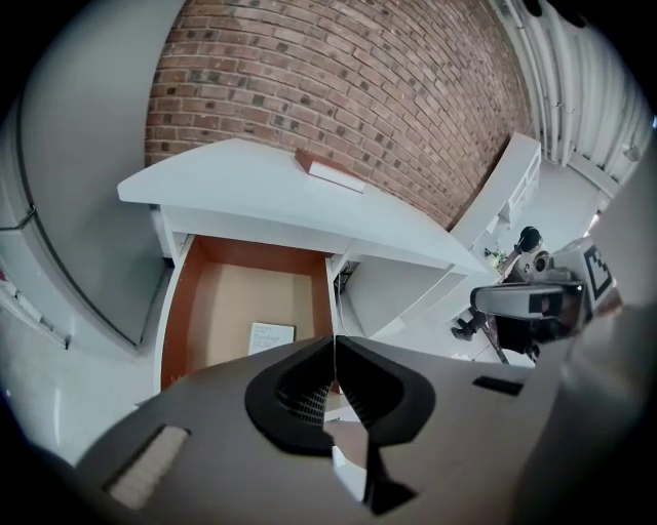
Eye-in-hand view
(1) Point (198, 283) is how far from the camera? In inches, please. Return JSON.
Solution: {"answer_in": 11}
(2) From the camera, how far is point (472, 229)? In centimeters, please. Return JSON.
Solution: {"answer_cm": 108}
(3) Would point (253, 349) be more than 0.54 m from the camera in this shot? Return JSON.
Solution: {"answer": false}
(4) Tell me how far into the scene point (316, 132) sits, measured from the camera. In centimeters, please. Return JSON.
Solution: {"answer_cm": 55}
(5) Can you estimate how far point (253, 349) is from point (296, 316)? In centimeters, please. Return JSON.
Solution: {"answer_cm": 12}
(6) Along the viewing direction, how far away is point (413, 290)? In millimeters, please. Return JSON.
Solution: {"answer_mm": 703}
